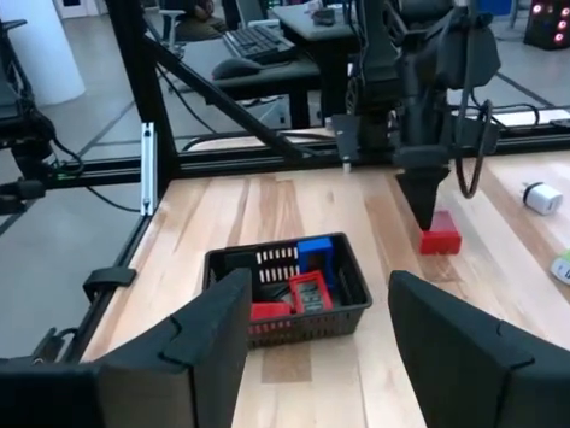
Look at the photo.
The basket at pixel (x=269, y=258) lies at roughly 435 mm from the camera.
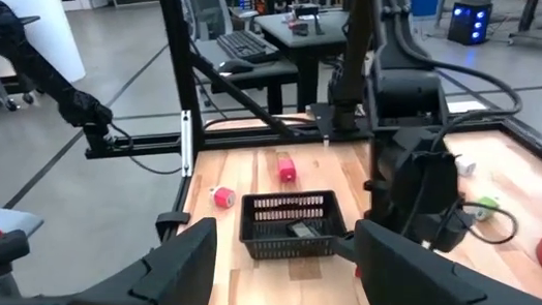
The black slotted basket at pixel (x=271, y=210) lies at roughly 573 mm from the camera.
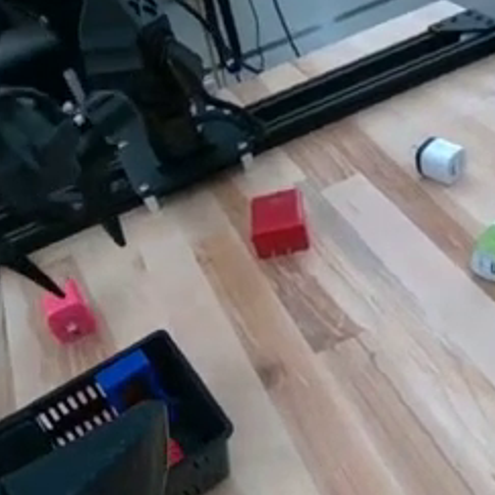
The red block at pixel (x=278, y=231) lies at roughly 554 mm from the camera.
